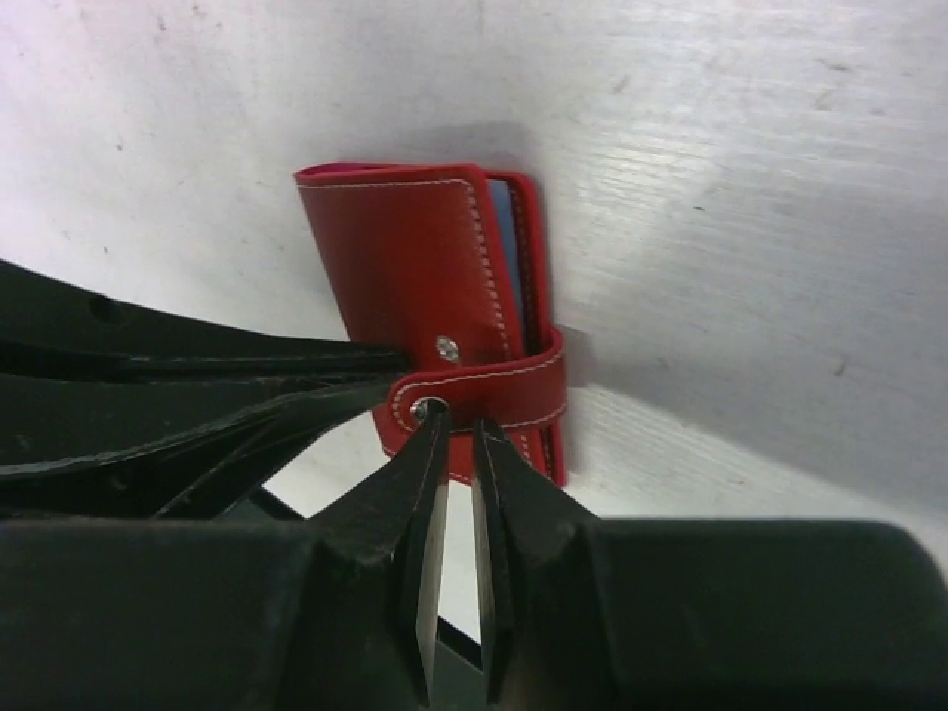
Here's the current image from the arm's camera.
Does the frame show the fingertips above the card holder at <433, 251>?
nope
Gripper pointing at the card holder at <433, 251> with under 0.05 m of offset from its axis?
yep
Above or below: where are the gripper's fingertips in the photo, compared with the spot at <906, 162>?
below
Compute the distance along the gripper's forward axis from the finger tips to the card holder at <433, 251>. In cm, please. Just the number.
3.2
